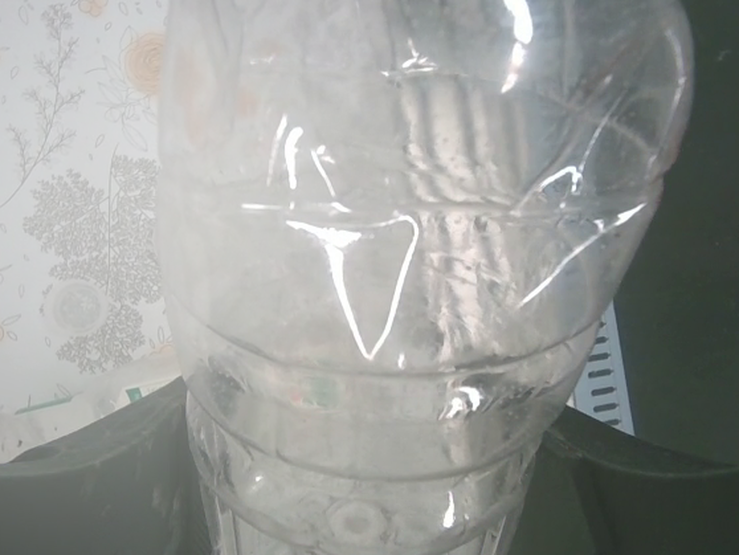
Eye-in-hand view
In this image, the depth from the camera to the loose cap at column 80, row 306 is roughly 295 millimeters.
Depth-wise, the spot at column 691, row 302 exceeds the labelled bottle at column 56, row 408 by 127 millimeters.
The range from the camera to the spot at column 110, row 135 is 309 millimeters.
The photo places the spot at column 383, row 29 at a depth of 322 millimeters.
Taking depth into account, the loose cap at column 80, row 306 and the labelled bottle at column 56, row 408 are 68 millimeters apart.
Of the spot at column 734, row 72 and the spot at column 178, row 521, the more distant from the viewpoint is the spot at column 734, row 72.
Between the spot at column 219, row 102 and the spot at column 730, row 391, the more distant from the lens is the spot at column 730, row 391.
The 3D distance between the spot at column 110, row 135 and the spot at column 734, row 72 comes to 446 millimeters.
